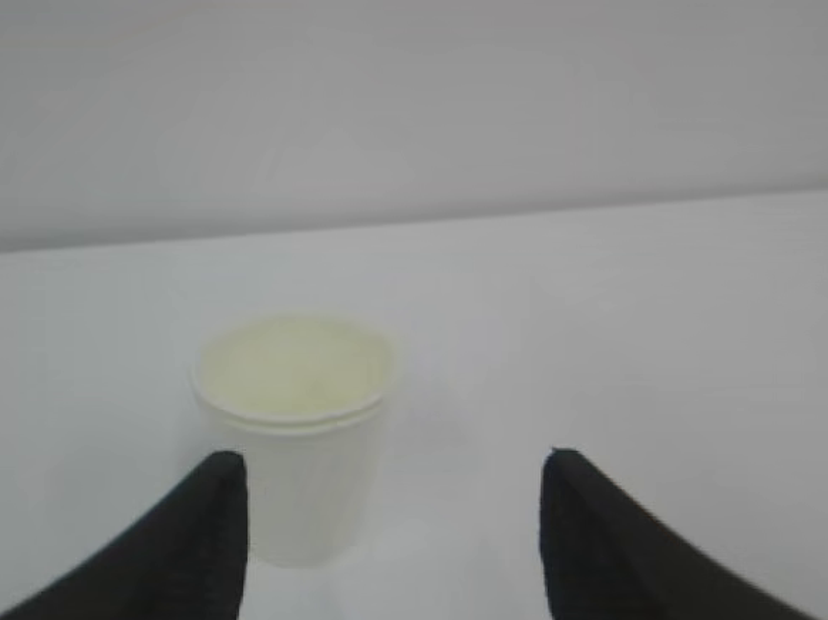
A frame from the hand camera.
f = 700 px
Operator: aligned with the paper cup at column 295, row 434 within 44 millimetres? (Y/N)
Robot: N.
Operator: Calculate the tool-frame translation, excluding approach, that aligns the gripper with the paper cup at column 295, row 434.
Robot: 32 millimetres left, 47 millimetres down.
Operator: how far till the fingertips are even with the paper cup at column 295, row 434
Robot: Roughly 103 millimetres.
